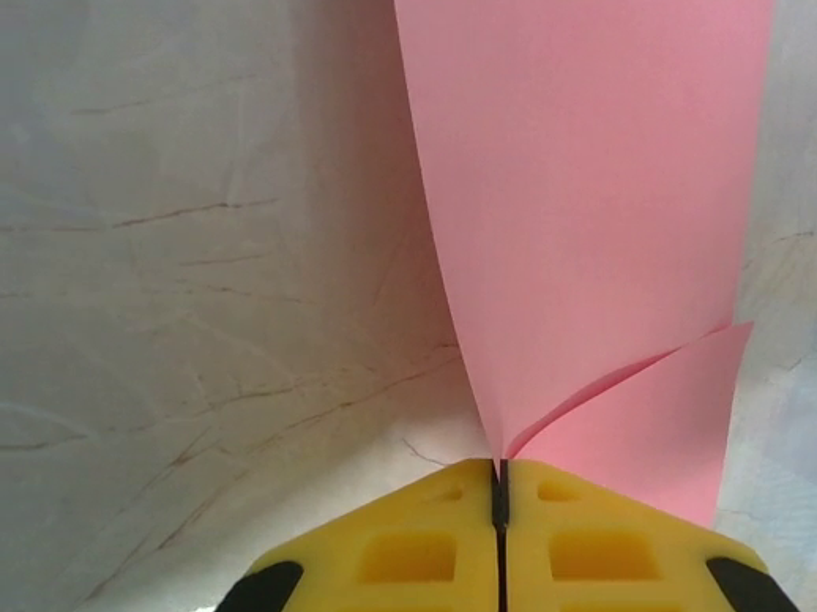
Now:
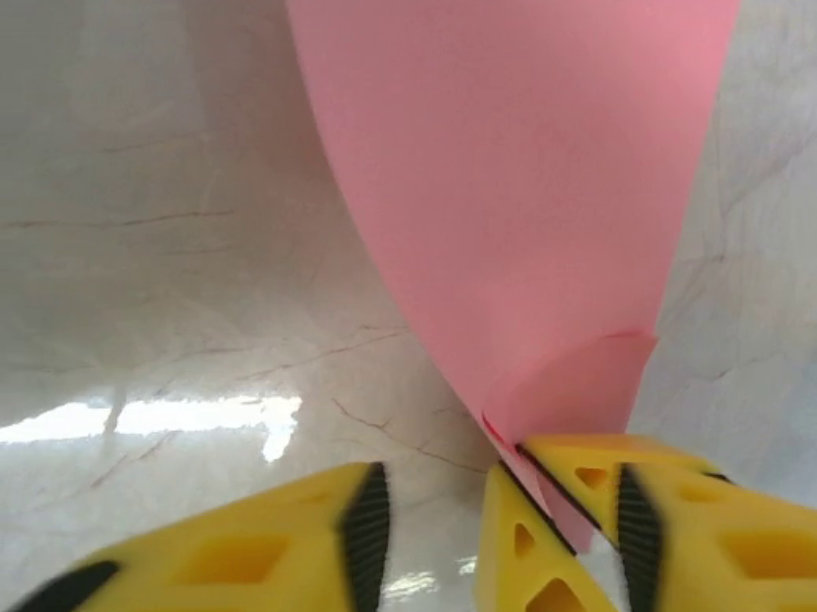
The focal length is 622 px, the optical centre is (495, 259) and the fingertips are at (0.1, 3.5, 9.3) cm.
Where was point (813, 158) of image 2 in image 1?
out of view
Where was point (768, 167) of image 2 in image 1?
out of view
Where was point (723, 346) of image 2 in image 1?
[803, 329]
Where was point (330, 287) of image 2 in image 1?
[399, 299]
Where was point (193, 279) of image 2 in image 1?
[220, 300]
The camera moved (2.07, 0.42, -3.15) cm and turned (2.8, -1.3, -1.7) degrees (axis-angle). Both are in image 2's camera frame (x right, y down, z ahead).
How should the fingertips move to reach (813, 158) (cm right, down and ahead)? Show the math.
In image 1: out of view, so can't triangulate
Depth by eye ≈ 23.1 cm
Right of the camera = (x - centre x) * depth / focal length = (813 - 495) * 23.1 / 622 = 11.8 cm
Down from the camera = (y - centre y) * depth / focal length = (158 - 259) * 23.1 / 622 = -3.8 cm
From the fingertips = (right, down, depth) - fingertips = (11.8, -3.8, 23.1) - (0.1, 3.5, 9.3) = (11.7, -7.3, 13.8) cm
Would closing now pinch that exact spot? no
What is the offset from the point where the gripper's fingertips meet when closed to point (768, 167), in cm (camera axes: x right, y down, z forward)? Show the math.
In image 1: out of view, so can't triangulate
Depth by eye ≈ 21.3 cm
Right of the camera = (x - centre x) * depth / focal length = (768 - 495) * 21.3 / 622 = 9.3 cm
Down from the camera = (y - centre y) * depth / focal length = (167 - 259) * 21.3 / 622 = -3.2 cm
From the fingertips = (right, down, depth) - fingertips = (9.3, -3.2, 21.3) - (0.1, 3.5, 9.3) = (9.2, -6.7, 12.0) cm
Would closing now pinch that exact spot? no
